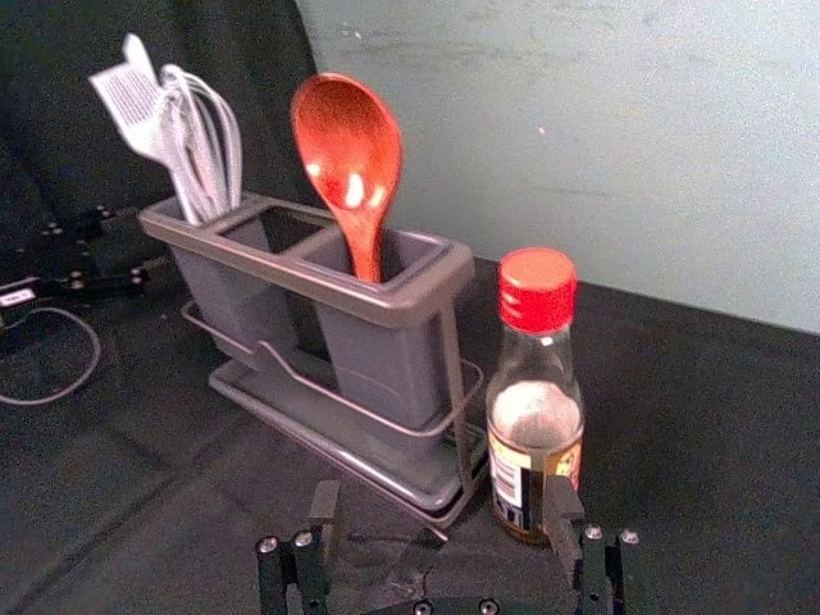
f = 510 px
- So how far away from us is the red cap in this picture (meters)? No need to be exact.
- 0.19 metres
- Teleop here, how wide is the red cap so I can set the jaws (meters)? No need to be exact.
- 0.03 metres
